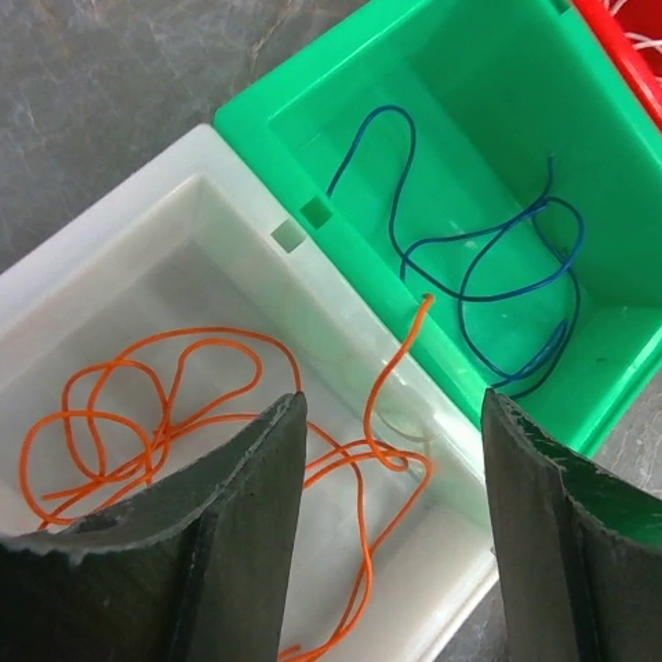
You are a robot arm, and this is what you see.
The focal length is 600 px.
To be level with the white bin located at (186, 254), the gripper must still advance 8.0 cm.
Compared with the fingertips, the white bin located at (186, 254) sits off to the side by 7.6 cm left.
